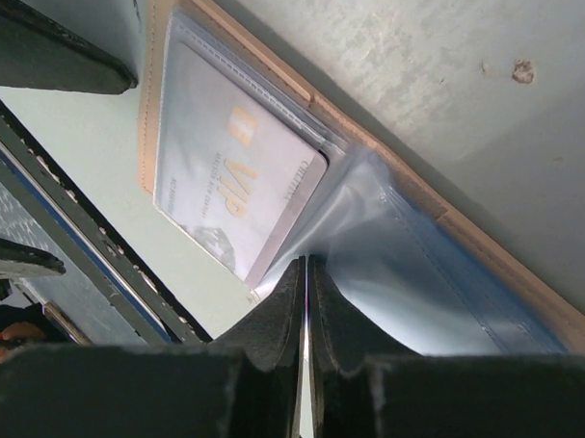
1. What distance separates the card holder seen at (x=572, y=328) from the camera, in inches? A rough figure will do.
Around 4 inches
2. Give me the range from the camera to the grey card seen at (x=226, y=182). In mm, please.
Around 137 millimetres
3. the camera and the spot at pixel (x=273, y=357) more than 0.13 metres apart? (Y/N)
N
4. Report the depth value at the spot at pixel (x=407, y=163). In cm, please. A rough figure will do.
Around 10 centimetres
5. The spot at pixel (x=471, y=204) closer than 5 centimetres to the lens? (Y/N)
N
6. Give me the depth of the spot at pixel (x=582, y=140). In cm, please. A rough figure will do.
Around 8 centimetres
